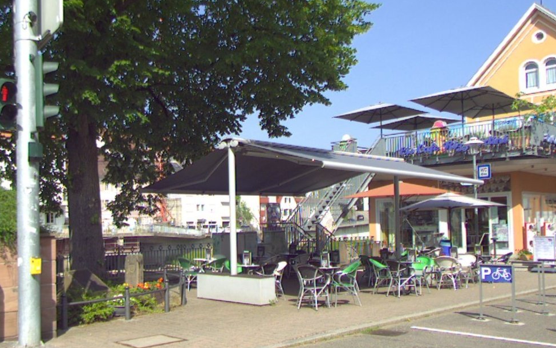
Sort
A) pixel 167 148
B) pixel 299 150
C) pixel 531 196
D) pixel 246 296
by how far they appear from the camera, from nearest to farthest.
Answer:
1. pixel 246 296
2. pixel 299 150
3. pixel 167 148
4. pixel 531 196

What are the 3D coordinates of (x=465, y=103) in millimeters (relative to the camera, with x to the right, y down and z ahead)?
(7572, -2781, 25394)

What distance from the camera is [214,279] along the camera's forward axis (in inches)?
474

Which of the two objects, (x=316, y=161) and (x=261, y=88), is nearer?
(x=316, y=161)

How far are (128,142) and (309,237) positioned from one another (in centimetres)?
911

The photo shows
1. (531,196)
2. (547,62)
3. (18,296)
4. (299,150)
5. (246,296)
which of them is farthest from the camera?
(547,62)

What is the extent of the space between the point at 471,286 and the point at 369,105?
1222 cm

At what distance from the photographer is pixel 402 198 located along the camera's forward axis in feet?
69.0

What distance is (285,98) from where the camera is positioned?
12.9 m

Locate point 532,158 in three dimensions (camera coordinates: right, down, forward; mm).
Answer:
(8215, -437, 20415)

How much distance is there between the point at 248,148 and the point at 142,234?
55.3 m

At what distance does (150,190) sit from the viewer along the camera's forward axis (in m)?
14.6

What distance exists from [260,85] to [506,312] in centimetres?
622

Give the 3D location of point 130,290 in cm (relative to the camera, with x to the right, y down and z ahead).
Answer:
(-268, 204, 998)

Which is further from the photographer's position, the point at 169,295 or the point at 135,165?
the point at 135,165

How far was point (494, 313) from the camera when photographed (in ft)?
33.3

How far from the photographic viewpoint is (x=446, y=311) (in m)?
10.4

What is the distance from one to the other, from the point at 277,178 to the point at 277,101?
340 centimetres

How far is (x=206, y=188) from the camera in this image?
1581 centimetres

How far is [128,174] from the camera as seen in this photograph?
47.2 feet

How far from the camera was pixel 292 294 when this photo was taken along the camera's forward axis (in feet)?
43.9

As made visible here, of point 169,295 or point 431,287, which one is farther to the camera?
point 431,287

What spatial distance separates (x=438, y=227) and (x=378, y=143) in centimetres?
401
